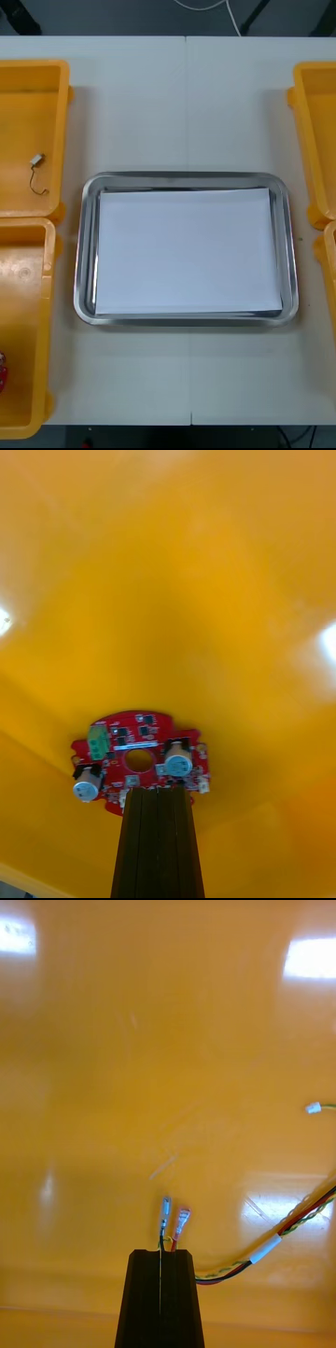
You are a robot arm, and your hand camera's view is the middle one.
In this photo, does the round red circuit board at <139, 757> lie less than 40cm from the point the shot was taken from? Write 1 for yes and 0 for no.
1
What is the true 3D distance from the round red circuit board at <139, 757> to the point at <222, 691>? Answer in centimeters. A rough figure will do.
7cm
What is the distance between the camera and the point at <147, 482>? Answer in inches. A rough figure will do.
4in
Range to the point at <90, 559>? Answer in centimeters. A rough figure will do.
13cm
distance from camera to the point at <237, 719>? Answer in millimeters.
174mm
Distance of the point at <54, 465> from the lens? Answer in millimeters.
110mm
